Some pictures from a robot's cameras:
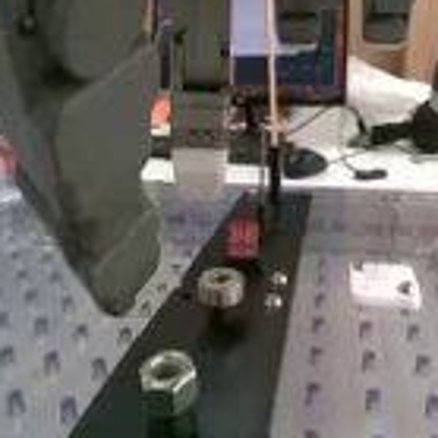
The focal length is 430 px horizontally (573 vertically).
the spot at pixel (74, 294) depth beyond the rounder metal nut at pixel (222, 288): 59 mm
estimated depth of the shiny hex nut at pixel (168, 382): 153 mm
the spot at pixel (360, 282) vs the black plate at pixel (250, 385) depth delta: 72 mm
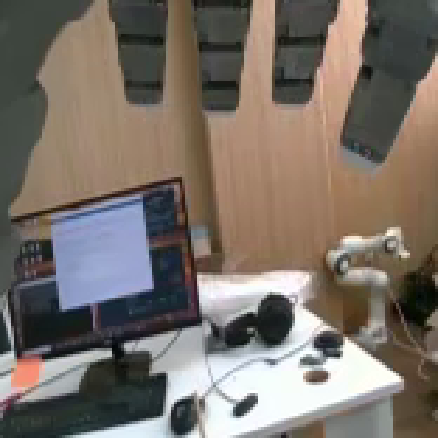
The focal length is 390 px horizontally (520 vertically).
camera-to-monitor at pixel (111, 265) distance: 1065 mm
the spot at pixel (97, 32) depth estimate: 2698 mm
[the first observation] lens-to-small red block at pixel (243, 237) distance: 272 mm
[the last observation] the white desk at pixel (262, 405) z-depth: 829 mm
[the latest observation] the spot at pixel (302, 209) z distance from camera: 2779 mm
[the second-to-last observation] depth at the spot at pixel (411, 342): 208 mm
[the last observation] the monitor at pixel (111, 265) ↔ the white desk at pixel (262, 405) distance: 507 mm
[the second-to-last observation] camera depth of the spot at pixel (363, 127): 1095 mm
